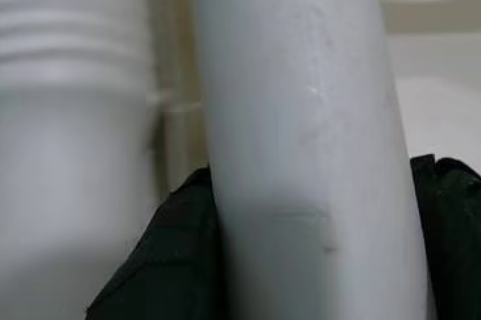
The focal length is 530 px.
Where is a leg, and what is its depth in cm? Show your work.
Location: (298, 146)
Endpoints: (209, 145), (401, 122)
Apparent size = √((401 − 209)² + (145 − 122)²) = 193 px
Actual size ≈ 2.9 cm
Distance from the camera = focal length × actual size / apparent size = 530 × 2.9 / 193 = 8.0 cm
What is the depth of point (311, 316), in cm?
6.9
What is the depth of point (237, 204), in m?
0.076
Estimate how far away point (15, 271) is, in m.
0.089
